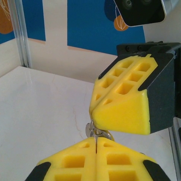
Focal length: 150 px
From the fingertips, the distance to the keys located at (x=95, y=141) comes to 1.0 centimeters.
